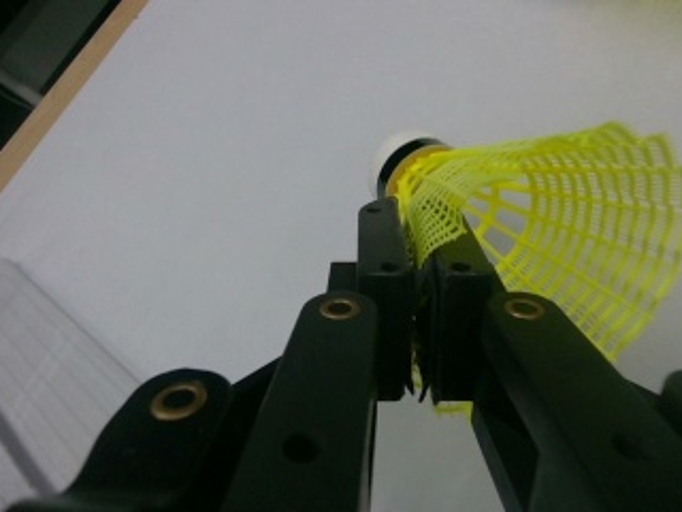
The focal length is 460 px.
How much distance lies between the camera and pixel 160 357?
0.206m

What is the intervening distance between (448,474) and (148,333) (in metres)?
0.147

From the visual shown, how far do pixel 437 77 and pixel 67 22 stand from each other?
5.464ft

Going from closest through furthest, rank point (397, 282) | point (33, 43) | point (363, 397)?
point (363, 397), point (397, 282), point (33, 43)

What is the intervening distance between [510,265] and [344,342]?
93 mm

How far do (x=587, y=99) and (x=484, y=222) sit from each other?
6.2 cm

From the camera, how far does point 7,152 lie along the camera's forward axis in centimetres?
40.0

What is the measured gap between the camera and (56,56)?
1.473 m

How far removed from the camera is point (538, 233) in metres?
0.142

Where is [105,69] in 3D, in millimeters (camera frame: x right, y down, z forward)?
(-169, -135, 345)

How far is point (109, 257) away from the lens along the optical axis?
0.825ft

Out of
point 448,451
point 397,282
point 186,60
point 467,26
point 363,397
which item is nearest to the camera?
point 363,397

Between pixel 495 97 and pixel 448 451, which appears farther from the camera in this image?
pixel 495 97

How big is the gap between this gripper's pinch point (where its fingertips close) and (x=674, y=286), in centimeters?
7.4

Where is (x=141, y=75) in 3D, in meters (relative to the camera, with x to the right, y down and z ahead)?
(-0.132, -0.120, 0.318)

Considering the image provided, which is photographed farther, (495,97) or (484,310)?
(495,97)

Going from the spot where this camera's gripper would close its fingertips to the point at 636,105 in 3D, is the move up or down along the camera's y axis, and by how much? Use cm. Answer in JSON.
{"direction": "up", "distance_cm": 5.4}

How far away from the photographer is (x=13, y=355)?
0.825 feet

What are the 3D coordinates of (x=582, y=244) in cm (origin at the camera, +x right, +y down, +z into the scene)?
(7.0, -0.3, 12.9)

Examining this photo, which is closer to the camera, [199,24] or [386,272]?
[386,272]

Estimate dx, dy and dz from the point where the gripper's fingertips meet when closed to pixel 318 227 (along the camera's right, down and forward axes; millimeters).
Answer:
(-27, -14, 85)

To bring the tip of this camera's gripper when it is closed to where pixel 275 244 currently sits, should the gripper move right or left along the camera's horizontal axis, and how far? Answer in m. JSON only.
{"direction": "left", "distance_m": 0.046}

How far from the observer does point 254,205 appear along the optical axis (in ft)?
0.716

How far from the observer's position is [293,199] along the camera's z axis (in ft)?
0.684

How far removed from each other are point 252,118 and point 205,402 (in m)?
0.206

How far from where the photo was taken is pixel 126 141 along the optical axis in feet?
0.955

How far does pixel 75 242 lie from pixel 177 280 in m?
0.091
